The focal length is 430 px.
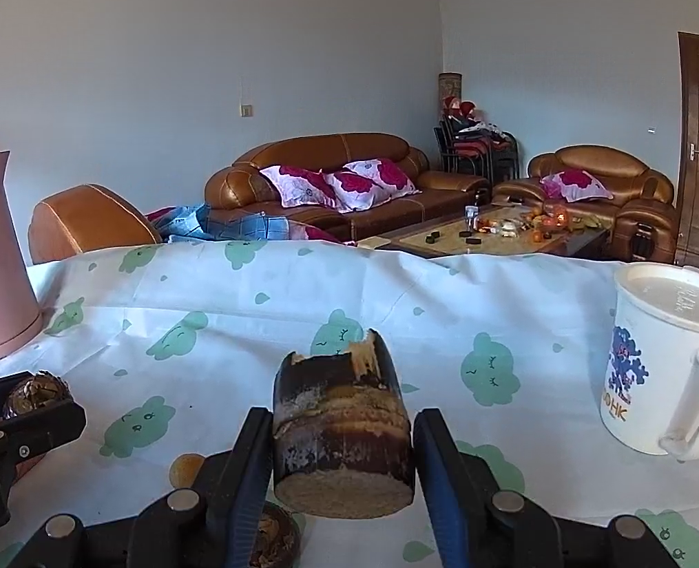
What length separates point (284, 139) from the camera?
305.1 centimetres

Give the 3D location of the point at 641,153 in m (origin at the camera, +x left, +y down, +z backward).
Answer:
(-2.653, -1.229, -3.056)

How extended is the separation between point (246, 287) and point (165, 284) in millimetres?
93

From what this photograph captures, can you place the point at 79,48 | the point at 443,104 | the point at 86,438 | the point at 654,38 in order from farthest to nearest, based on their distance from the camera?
the point at 443,104
the point at 654,38
the point at 79,48
the point at 86,438

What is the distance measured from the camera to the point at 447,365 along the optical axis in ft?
1.007

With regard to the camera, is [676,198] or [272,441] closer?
[272,441]

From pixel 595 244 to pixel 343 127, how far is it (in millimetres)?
2315

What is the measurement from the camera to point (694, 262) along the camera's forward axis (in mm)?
2898

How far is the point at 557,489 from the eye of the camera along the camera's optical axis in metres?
0.185

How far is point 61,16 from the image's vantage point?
1.690 meters

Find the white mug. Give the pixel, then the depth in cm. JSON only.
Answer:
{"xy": [675, 360], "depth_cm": 17.1}

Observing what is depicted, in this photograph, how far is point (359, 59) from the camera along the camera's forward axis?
337.3 cm

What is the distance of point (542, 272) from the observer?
12.87 inches

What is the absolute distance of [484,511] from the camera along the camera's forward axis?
7.1 cm

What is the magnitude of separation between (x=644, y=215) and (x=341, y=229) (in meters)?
2.179

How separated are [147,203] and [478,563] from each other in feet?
9.021

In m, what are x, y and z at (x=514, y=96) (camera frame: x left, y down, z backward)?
(-1.664, -1.917, -3.749)

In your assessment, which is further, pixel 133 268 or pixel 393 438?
pixel 133 268
